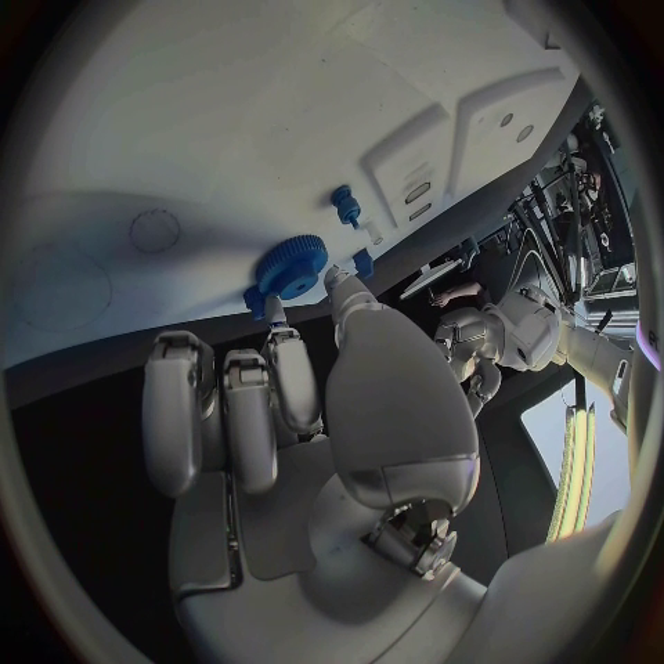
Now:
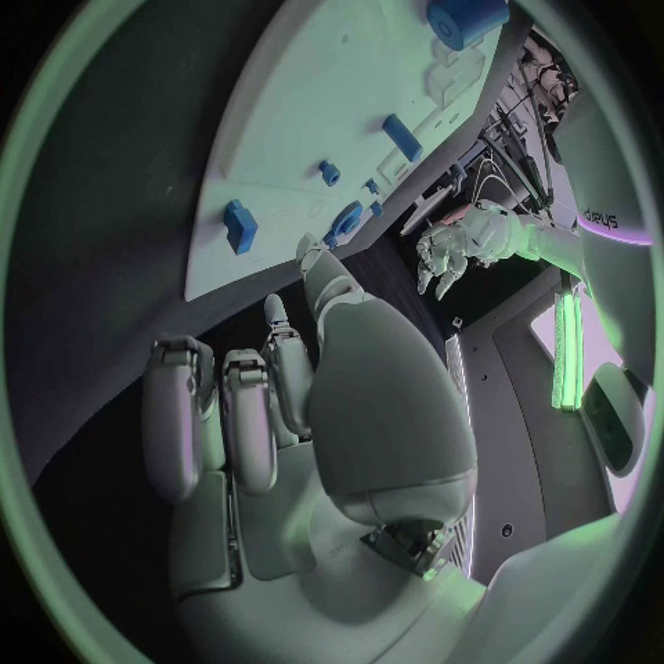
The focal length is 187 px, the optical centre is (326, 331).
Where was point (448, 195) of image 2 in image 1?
[456, 269]
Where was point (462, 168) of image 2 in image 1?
[476, 243]
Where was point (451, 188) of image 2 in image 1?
[460, 263]
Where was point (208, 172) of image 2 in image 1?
moved
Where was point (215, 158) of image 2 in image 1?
moved
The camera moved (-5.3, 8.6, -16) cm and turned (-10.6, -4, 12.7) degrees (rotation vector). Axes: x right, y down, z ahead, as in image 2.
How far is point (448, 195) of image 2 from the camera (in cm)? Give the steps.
Match in image 1: (456, 269)
Lens distortion: too large to triangulate
Estimated depth ≈ 125.2 cm
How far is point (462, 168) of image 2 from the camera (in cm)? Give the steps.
Match in image 1: (476, 243)
Lens distortion: too large to triangulate
Estimated depth ≈ 91.4 cm
